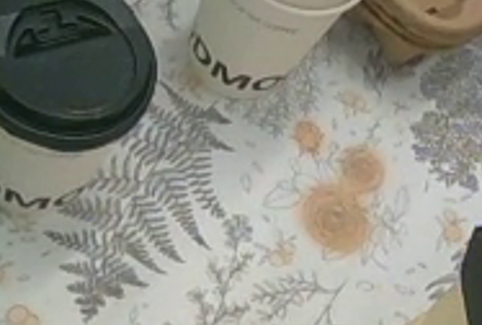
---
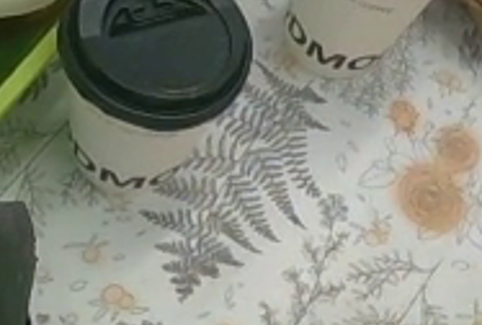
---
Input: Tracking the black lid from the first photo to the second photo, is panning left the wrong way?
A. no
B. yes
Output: B. yes
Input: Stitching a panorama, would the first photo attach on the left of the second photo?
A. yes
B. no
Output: B. no
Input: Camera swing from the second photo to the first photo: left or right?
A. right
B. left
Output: A. right
